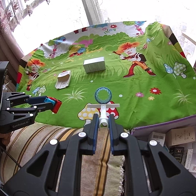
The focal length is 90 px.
breadth of the white box at [94, 64]: 54 millimetres
deeper of the striped cushion at [41, 142] and the toy truck at [54, 104]: the toy truck
range to the white box at [94, 64]: 351 millimetres
lens-to-white plastic holder at [63, 80] distance: 377 millimetres
